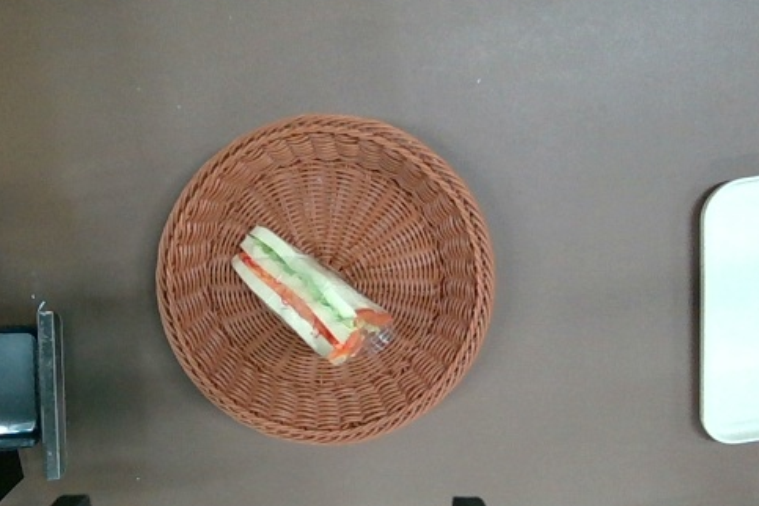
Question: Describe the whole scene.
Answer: A wrapped sandwich with green and red fillings lies in a round, reddish-brown wicker basket. Part of a pale, rounded-corner object that looks like a tray is at the right edge, and a dark object is at the left edge.

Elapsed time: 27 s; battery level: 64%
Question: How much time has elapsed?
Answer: 27 seconds have elapsed.

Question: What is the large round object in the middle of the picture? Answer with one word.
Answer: Basket

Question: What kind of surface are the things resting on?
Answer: A plain grey-brown surface

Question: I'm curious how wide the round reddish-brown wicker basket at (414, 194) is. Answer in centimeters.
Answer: 29.3 cm

